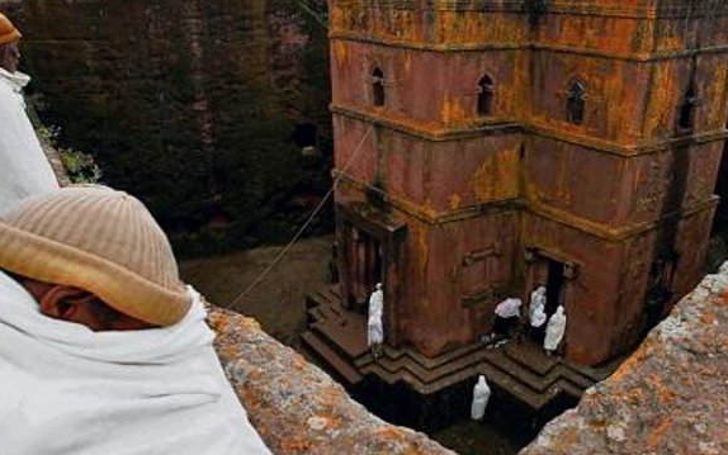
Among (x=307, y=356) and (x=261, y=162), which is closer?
(x=307, y=356)

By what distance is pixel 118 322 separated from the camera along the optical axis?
1.22 meters

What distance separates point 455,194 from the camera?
8178mm

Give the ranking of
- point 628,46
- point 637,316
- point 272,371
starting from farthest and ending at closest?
point 637,316 > point 628,46 > point 272,371

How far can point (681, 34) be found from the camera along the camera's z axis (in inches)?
270

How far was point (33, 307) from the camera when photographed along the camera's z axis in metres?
1.15

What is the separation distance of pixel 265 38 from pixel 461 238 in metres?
6.59

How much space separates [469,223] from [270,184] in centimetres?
624

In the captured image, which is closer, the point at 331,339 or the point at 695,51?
the point at 695,51

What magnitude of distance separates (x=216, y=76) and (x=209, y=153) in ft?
5.26

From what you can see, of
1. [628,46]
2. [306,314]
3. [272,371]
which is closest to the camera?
[272,371]

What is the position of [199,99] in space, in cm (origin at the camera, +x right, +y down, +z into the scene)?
(-323, -260, 1224)

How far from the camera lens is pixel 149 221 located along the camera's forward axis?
127 cm

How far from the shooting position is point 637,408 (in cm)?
212

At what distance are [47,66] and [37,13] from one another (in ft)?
2.95

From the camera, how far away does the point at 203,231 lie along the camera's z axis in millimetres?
13280

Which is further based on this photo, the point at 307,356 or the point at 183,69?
the point at 183,69

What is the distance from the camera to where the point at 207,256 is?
13.5 metres

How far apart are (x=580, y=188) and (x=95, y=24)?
8947 mm

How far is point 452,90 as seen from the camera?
7594 mm

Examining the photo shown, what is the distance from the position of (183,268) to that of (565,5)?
947 centimetres

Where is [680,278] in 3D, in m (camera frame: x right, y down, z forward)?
(5.03, 0.81, 8.72)

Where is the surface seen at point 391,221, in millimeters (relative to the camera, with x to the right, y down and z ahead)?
(448, -103, 8923)
